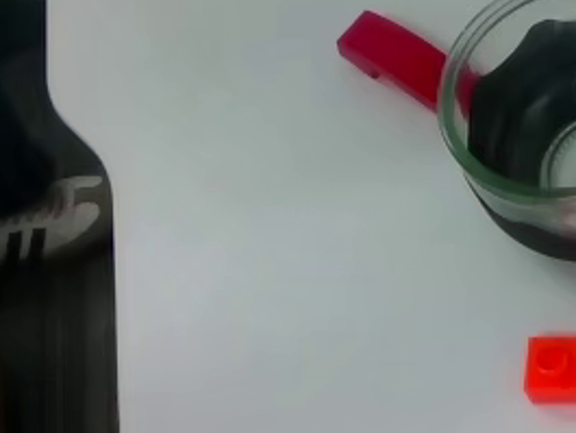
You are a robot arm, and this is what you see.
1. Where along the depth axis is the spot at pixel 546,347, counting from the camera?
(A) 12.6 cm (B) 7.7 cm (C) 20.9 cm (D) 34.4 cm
(D)
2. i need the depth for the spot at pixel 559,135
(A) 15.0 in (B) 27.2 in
(A)
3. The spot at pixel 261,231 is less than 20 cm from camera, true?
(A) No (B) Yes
(A)
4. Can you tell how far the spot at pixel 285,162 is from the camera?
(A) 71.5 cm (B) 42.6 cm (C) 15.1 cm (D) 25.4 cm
(B)
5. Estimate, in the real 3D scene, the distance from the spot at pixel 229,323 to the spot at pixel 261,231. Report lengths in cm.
3.1 cm
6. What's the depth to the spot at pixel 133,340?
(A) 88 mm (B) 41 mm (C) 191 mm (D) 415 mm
(D)
